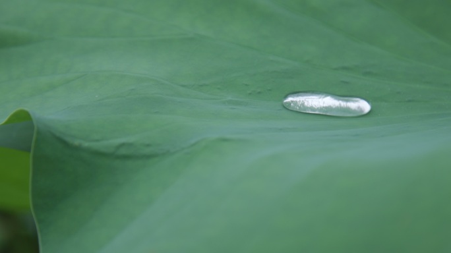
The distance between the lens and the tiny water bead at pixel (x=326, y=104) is 9.3 inches.
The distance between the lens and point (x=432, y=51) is 10.3 inches.
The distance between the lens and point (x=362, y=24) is 10.5 inches.
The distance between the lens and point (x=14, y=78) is 10.6 inches.
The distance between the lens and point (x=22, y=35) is 10.9 inches.
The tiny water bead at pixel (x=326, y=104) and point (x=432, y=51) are 1.9 inches apart.
